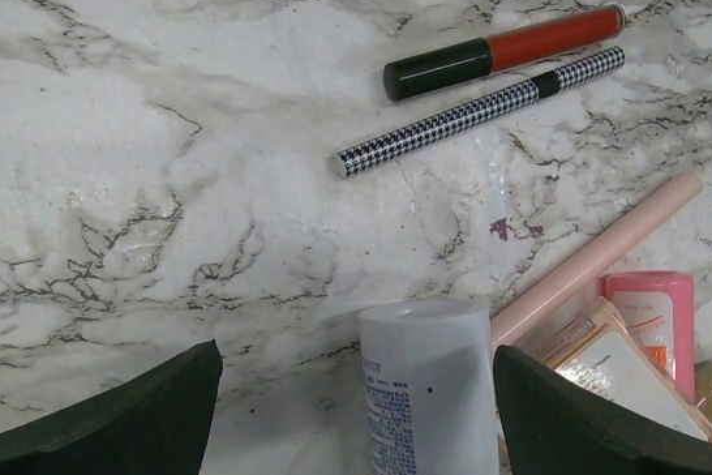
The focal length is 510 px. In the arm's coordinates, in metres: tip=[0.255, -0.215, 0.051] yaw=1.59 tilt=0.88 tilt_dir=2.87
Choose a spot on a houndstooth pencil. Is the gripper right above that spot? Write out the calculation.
Houndstooth pencil: at (485, 108)
Going straight down, the gripper lands at: (324, 339)
Error right in the picture ≈ 0.059 m
Error up in the picture ≈ 0.085 m
Picture right, in the arm's axes = (cos(yaw), sin(yaw)) = (cos(1.59), sin(1.59)) = (-0.019, 1.000)
Picture up, in the arm's axes = (-sin(yaw), cos(yaw)) = (-1.000, -0.019)
Move = error right × picture right + error up × picture up = 0.059 × (-0.019, 1.000) + 0.085 × (-1.000, -0.019) = (-0.086, 0.057) m
Target = tip + move = (0.255, -0.215) + (-0.086, 0.057) = (0.169, -0.158) m
Length of the move = √((-0.086)² + 0.057²) = 0.103 m
Lined up (within 0.02 m)? 0.103 ≥ 0.02, so no
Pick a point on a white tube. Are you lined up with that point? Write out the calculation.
White tube: at (424, 347)
Going straight down, the gripper lands at: (324, 339)
Error right in the picture ≈ 0.022 m
Error up in the picture ≈ 0.002 m
Picture right, in the arm's axes = (cos(yaw), sin(yaw)) = (cos(1.59), sin(1.59)) = (-0.019, 1.000)
Picture up, in the arm's axes = (-sin(yaw), cos(yaw)) = (-1.000, -0.019)
Move = error right × picture right + error up × picture up = 0.022 × (-0.019, 1.000) + 0.002 × (-1.000, -0.019) = (-0.002, 0.022) m
Target = tip + move = (0.255, -0.215) + (-0.002, 0.022) = (0.253, -0.193) m
Length of the move = √((-0.002)² + 0.022²) = 0.022 m
Lined up (within 0.02 m)? 0.022 ≥ 0.02, so no
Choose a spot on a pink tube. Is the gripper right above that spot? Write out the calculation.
Pink tube: at (554, 289)
Going straight down, the gripper lands at: (324, 339)
Error right in the picture ≈ 0.093 m
Error up in the picture ≈ 0.017 m
Picture right, in the arm's axes = (cos(yaw), sin(yaw)) = (cos(1.59), sin(1.59)) = (-0.019, 1.000)
Picture up, in the arm's axes = (-sin(yaw), cos(yaw)) = (-1.000, -0.019)
Move = error right × picture right + error up × picture up = 0.093 × (-0.019, 1.000) + 0.017 × (-1.000, -0.019) = (-0.019, 0.093) m
Target = tip + move = (0.255, -0.215) + (-0.019, 0.093) = (0.236, -0.122) m
Length of the move = √((-0.019)² + 0.093²) = 0.095 m
Lined up (within 0.02 m)? 0.095 ≥ 0.02, so no
